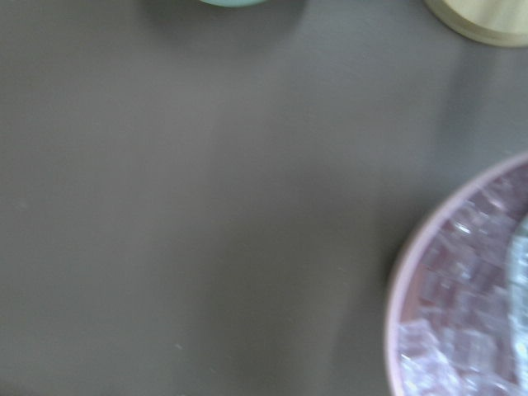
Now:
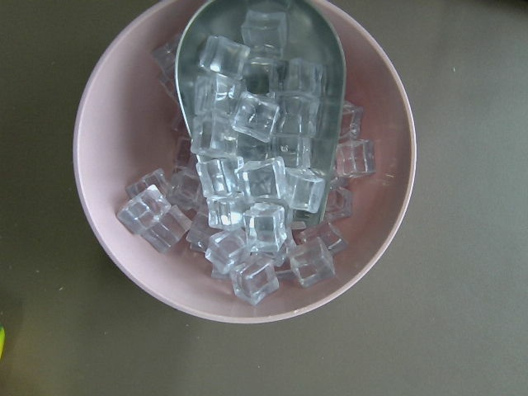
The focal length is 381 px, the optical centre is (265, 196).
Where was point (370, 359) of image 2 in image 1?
out of view
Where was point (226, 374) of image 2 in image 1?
out of view
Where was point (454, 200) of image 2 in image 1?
out of view
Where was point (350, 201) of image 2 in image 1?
out of view
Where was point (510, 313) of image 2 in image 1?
out of view
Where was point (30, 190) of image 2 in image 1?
[290, 343]
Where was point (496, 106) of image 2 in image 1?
out of view
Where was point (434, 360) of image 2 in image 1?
out of view
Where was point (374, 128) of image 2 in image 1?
out of view
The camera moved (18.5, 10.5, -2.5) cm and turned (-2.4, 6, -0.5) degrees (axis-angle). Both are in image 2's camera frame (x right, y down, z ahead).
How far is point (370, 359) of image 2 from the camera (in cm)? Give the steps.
Same point in image 1: out of view, so can't triangulate
Depth ≈ 32.7 cm
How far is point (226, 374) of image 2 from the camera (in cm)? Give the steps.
Same point in image 1: out of view, so can't triangulate
Depth ≈ 32.5 cm
